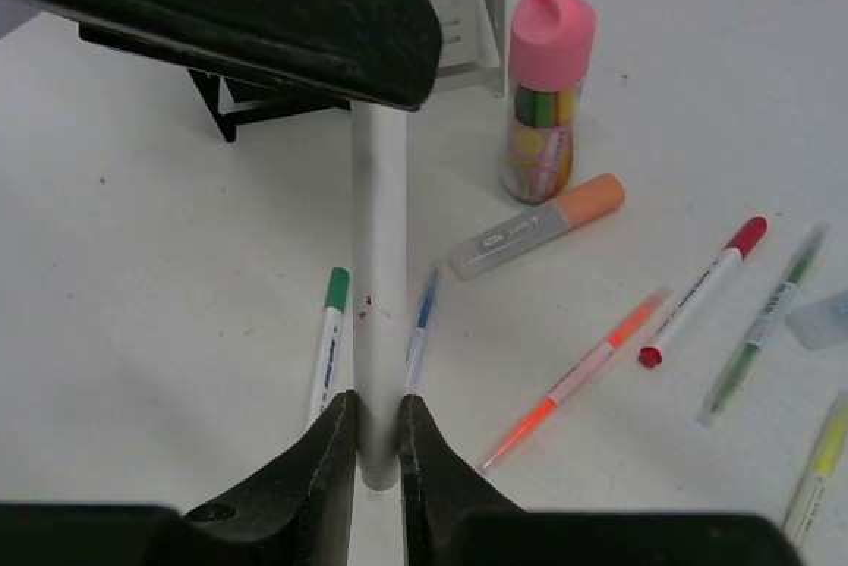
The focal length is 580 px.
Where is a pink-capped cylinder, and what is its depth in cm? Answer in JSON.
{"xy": [552, 21], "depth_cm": 27.6}
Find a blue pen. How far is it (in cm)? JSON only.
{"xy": [419, 340], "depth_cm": 34.6}
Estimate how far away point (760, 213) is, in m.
0.36
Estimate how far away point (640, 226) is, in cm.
36.6
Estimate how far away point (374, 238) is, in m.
0.13
